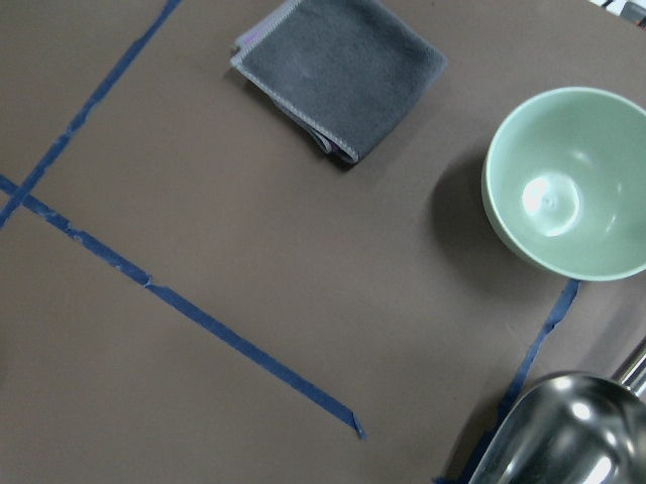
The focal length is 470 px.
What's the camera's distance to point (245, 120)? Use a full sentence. The camera is separated from point (245, 120) by 36.7 cm.
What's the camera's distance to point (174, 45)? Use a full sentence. The camera is separated from point (174, 45) by 37.9 cm.
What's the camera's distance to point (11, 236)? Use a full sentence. The camera is separated from point (11, 236) by 35.4 cm.
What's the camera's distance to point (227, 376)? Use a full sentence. The camera is separated from point (227, 376) by 33.6 cm.
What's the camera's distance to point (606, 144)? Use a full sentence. The camera is separated from point (606, 144) by 33.2 cm.
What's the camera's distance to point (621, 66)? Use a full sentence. The camera is separated from point (621, 66) by 37.0 cm.
